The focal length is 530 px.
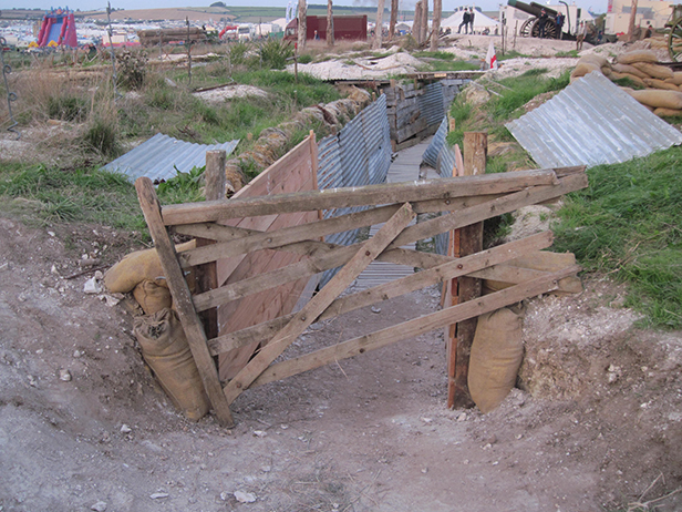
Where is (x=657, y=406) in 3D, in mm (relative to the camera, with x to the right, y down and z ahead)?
(1642, 779, 2736)

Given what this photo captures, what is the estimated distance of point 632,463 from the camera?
8.69 feet

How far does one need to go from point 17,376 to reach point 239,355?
6.02ft

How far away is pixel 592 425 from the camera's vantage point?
299 cm

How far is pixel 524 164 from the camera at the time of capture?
5.89 meters

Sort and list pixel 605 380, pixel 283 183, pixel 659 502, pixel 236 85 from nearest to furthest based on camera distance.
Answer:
1. pixel 659 502
2. pixel 605 380
3. pixel 283 183
4. pixel 236 85

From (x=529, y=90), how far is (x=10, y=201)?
7826mm

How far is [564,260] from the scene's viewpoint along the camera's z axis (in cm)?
352

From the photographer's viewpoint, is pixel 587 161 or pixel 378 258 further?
pixel 587 161

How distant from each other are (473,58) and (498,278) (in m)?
25.2

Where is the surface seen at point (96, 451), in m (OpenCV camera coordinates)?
(-1.27, 1.02, 2.75)

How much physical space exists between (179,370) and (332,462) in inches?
46.2

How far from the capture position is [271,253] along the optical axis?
5.04 metres

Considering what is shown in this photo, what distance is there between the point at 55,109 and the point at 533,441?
7159 mm

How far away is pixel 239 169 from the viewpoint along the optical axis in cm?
531

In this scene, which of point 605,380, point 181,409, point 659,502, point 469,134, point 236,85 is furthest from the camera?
point 236,85

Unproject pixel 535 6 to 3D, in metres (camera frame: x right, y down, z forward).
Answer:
(12.49, -16.04, 33.84)

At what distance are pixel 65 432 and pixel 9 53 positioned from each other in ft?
73.1

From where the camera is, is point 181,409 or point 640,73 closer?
point 181,409

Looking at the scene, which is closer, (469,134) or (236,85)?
(469,134)

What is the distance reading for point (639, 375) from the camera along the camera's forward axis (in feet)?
9.56

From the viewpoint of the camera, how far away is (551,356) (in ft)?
11.0

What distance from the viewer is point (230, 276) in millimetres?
4074
